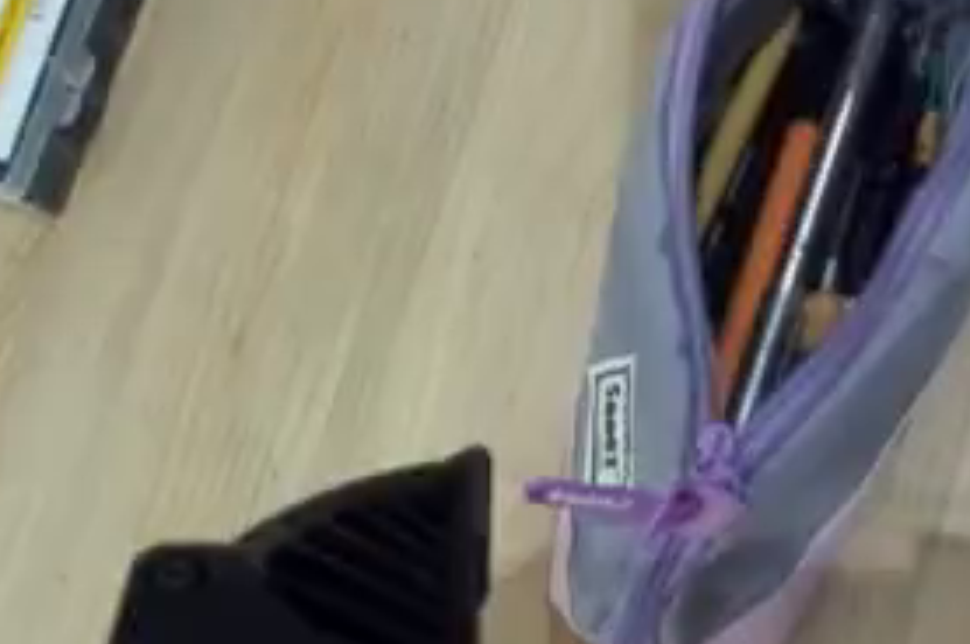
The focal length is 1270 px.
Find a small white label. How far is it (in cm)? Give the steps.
Pixel: (614, 372)
Edges: (609, 362), (609, 484)
Size in pixels = 484 - 362 = 122 px
Actual size ≈ 3.5 cm
Distance = focal length × actual size / size in pixels = 1270 × 3.5 / 122 = 36.4 cm
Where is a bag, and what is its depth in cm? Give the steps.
Pixel: (705, 505)
Edges: (610, 234), (946, 346)
Size in pixels = √((946 - 610)² + (346 - 234)²) = 354 px
Actual size ≈ 9.1 cm
Distance = focal length × actual size / size in pixels = 1270 × 9.1 / 354 = 32.6 cm
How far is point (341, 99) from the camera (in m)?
0.46
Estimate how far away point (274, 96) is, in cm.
46.0
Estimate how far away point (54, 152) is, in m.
0.46
